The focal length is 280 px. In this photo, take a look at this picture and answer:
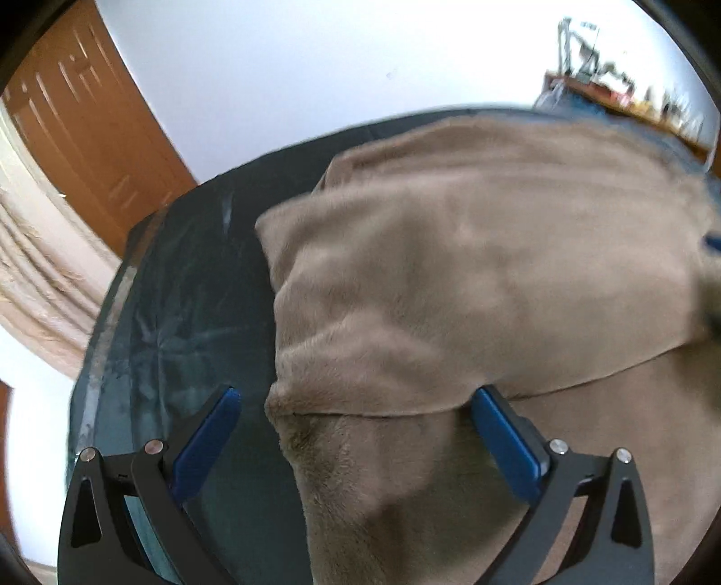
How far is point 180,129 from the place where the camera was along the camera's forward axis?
103.1 cm

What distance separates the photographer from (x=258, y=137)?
117.8 centimetres

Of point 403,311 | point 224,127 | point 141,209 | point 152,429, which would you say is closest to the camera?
point 403,311

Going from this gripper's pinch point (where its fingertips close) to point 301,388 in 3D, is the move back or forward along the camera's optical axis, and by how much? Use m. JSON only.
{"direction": "back", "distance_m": 0.030}

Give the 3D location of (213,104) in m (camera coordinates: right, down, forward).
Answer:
(-0.716, -1.030, 0.964)

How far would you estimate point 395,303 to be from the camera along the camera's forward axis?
11.6 cm

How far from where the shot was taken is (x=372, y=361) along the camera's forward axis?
10.2 centimetres

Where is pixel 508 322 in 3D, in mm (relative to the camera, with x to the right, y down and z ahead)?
(63, 7, 98)

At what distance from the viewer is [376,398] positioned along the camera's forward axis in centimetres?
9.8

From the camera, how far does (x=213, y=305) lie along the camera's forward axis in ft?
0.611

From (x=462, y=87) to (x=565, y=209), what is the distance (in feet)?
4.591

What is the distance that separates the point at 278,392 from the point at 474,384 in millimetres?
79

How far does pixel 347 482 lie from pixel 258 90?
4.864ft

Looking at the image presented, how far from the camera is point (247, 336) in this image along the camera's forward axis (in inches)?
6.44

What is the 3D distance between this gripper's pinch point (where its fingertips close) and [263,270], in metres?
0.108

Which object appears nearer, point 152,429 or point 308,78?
point 152,429

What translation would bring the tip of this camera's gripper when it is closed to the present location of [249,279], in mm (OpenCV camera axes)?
(-76, -55, 59)

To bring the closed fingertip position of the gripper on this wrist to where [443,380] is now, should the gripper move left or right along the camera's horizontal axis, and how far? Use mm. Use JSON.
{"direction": "right", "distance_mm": 35}

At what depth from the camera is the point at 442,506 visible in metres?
0.082

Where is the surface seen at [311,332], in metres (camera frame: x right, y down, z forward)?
(-0.019, 0.011, 0.117)

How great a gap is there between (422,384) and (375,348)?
23 millimetres

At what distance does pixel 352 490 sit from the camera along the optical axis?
88 mm

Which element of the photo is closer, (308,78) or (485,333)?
(485,333)

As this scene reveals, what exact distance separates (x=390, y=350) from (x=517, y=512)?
88mm

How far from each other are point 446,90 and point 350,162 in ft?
4.365

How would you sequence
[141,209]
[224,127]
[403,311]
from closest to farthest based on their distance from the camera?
1. [403,311]
2. [141,209]
3. [224,127]
